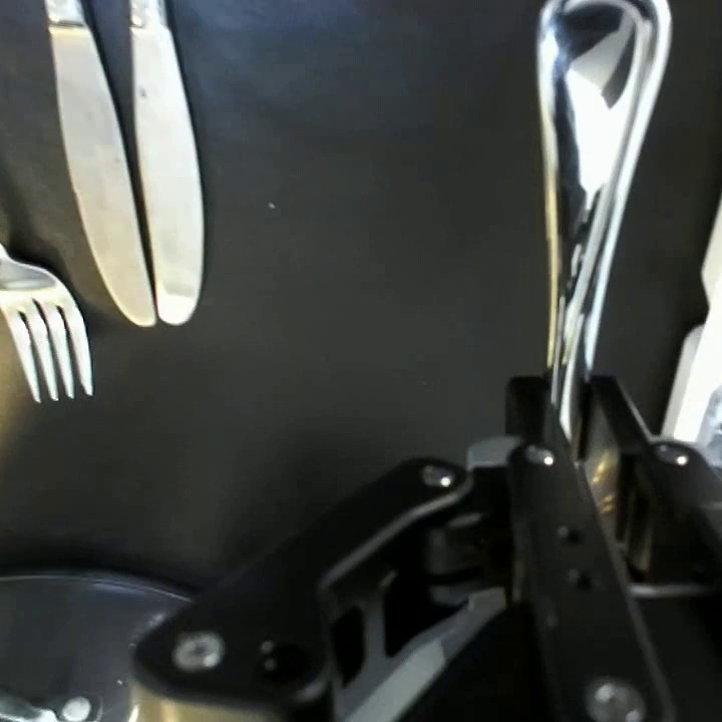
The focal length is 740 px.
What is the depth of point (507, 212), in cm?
26.0
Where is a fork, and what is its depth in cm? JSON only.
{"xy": [29, 294], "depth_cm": 26.4}
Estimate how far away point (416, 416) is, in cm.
32.0
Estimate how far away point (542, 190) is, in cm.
25.6
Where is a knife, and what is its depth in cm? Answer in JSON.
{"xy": [87, 113], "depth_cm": 22.4}
